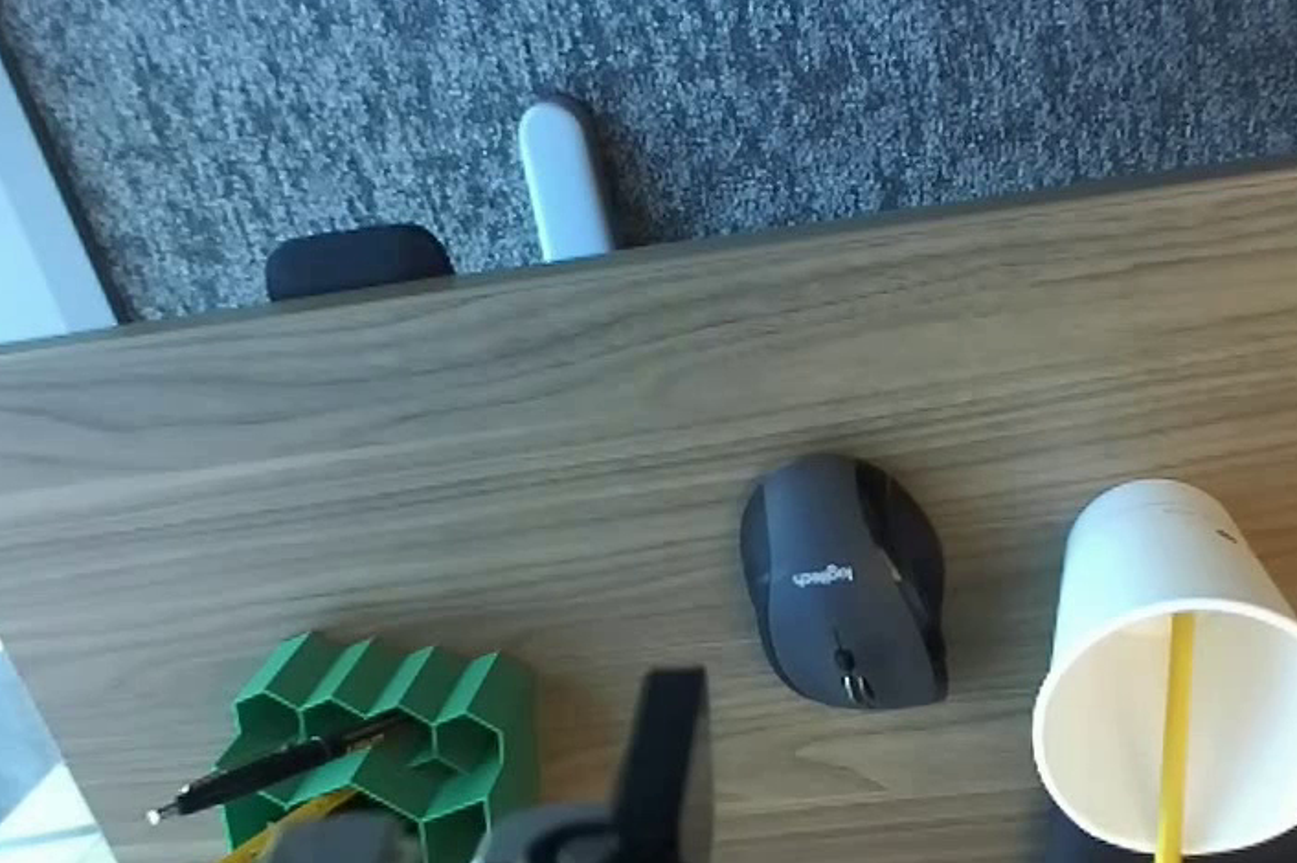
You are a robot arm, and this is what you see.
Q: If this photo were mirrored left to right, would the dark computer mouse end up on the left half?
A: yes
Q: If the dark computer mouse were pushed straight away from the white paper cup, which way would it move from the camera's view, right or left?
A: left
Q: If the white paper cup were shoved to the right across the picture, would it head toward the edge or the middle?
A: the edge
